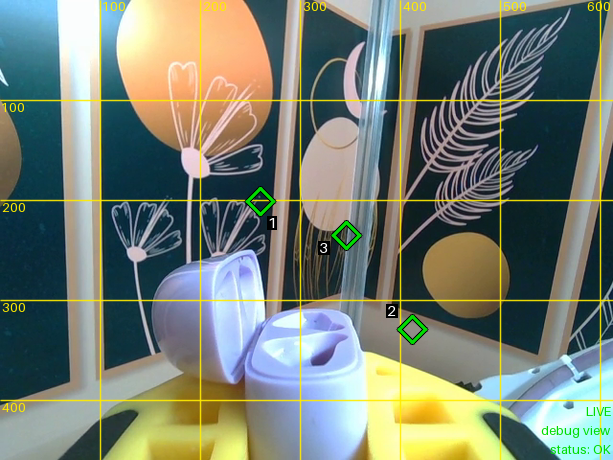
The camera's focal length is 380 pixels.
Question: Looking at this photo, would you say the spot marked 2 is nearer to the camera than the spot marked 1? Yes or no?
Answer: no

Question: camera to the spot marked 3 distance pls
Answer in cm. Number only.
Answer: 91.6

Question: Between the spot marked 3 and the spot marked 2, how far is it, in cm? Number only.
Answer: 26.4

